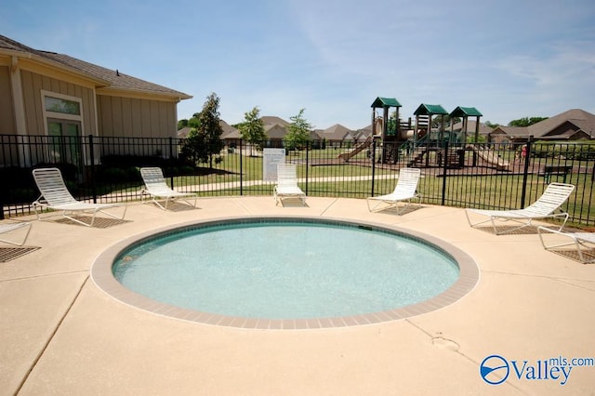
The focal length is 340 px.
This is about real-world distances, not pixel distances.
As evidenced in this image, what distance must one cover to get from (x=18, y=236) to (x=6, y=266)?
76.6 inches

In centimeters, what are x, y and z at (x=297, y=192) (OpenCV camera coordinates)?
(-1, -15, 1002)

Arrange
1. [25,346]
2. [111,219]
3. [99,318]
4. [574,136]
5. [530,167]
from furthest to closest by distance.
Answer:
[574,136] → [530,167] → [111,219] → [99,318] → [25,346]

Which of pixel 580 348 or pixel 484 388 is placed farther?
pixel 580 348

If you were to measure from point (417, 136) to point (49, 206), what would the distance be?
24.5 metres

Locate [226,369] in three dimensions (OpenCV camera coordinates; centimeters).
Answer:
(-55, 133, 267)

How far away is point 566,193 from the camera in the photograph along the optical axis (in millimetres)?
7023

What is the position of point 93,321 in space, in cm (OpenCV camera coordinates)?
(-203, 122, 342)

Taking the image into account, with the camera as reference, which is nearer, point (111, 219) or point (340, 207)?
point (111, 219)

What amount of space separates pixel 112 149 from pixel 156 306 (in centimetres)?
1607

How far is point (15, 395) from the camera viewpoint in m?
2.34

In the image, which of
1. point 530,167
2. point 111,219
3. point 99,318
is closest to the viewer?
point 99,318

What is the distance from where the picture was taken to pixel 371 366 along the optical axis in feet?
8.97

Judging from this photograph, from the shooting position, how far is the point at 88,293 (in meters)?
4.10

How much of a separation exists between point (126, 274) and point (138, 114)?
50.1 feet

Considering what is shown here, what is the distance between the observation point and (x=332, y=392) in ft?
7.93

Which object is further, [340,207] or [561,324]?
[340,207]

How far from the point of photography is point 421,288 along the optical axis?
514cm

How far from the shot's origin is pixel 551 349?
3021mm

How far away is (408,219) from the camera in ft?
27.4

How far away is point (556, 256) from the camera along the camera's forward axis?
5.69 metres

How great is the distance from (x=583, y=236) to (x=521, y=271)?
1424 millimetres

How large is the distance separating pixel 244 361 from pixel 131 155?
1707 cm
